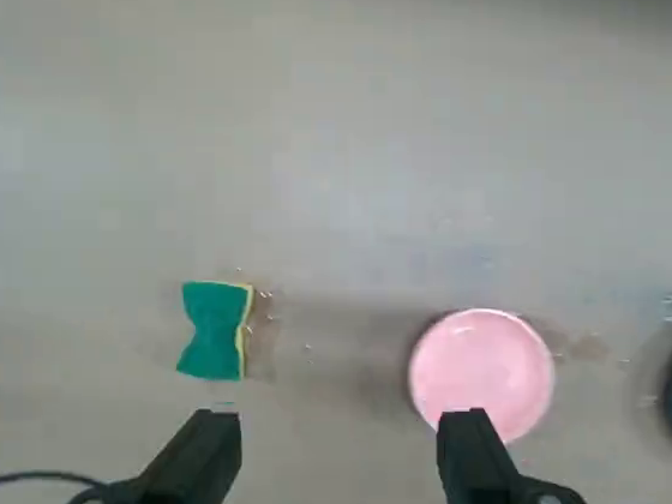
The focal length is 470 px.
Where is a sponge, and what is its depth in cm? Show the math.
Location: (217, 306)
Endpoints: (211, 379), (218, 283)
Span in pixels = √((218 - 211)² + (379 - 283)²) = 96 px
Actual span ≈ 10.6 cm
Depth = focal length · actual span / span in pixels = 470 · 10.6 / 96 = 51.9 cm
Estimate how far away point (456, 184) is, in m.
0.489
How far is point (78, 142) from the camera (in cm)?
49.6
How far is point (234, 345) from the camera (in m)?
0.489
